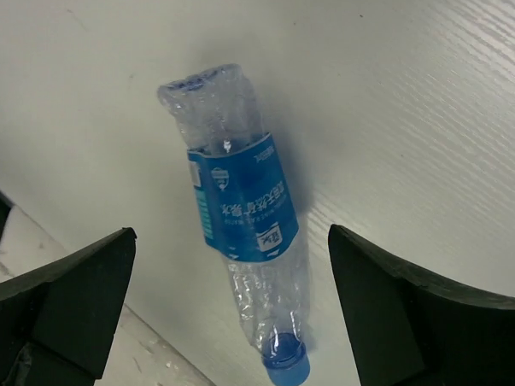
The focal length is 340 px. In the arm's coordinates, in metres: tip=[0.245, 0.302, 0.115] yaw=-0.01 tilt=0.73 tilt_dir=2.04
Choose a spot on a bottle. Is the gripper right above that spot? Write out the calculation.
Bottle: at (248, 219)
Going straight down, the gripper lands at: (256, 212)
Gap right in the picture: about -0.005 m
Gap up in the picture: about -0.004 m
Picture right, in the arm's axes = (cos(yaw), sin(yaw)) = (cos(-0.01), sin(-0.01)) = (1.000, -0.010)
Picture up, in the arm's axes = (-sin(yaw), cos(yaw)) = (0.010, 1.000)
Move = gap right * picture right + gap up * picture up = -0.005 * (1.000, -0.010) + (-0.004) * (0.010, 1.000) = (-0.005, -0.004) m
New position = tip + move = (0.245, 0.302) + (-0.005, -0.004) = (0.240, 0.298) m
Length of the move = sqrt((-0.005)^2 + (-0.004)^2) = 0.006 m
Lined up (within 0.02 m)? 0.006 < 0.02, so yes
